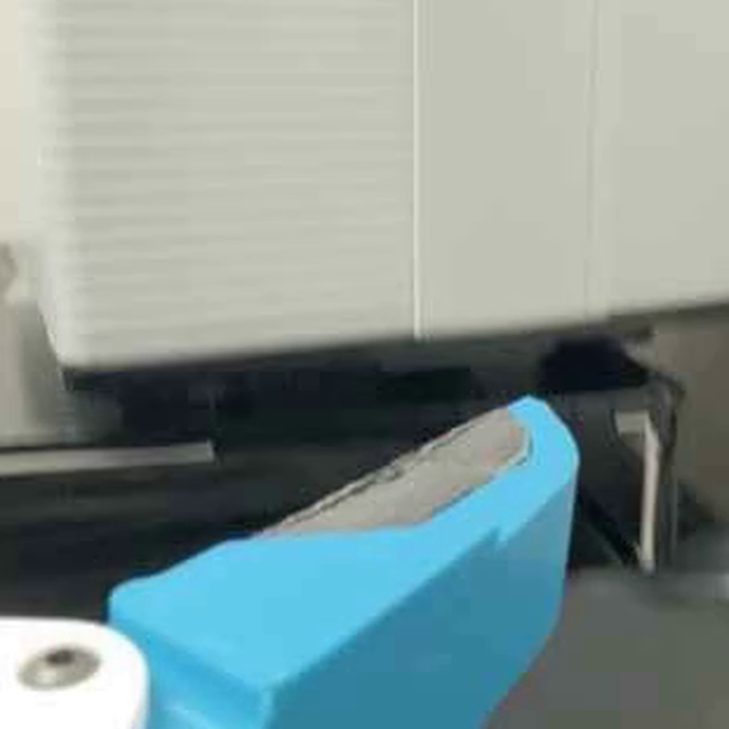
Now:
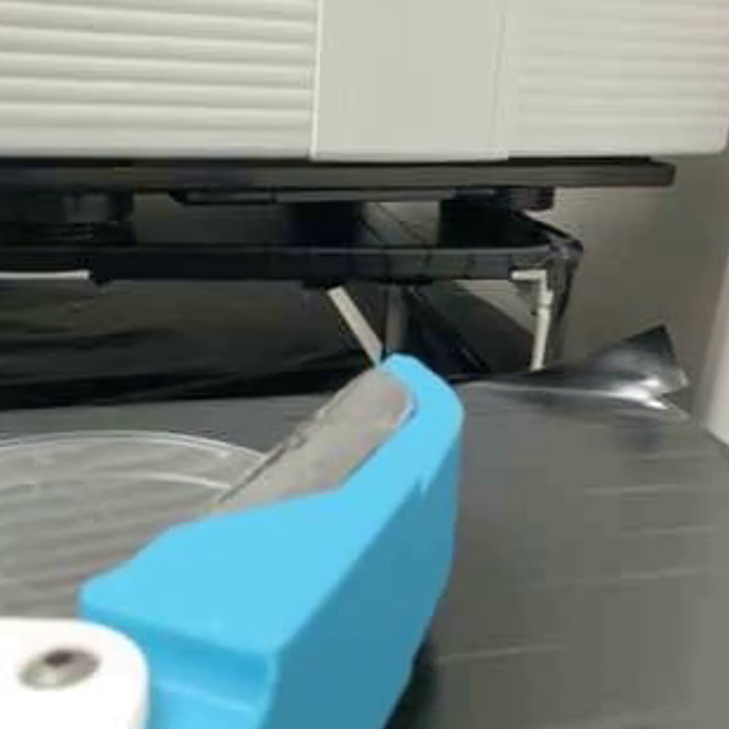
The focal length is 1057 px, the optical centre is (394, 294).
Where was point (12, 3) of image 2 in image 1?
[146, 220]
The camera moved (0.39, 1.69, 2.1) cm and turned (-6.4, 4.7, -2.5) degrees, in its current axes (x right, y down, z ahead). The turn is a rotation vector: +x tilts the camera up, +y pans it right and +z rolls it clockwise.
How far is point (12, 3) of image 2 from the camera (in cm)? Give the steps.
Same point in image 1: (146, 220)
Lens distortion: small
Corrected for the turn = (146, 220) rotated by (6.4, -4.7, 2.5) degrees = (54, 84)
Disparity in y = 84 - 3 = 81 px
Pixels from centre = 84 - 294 = -210 px
Depth = (focal length * move down - pixels from centre * move ahead) / disparity = (1057 * 1.69 - (-210) * 2.1) / 81 = (1786.33 - (-441)) / 81 = 2227.33 / 81 = 27.5 cm
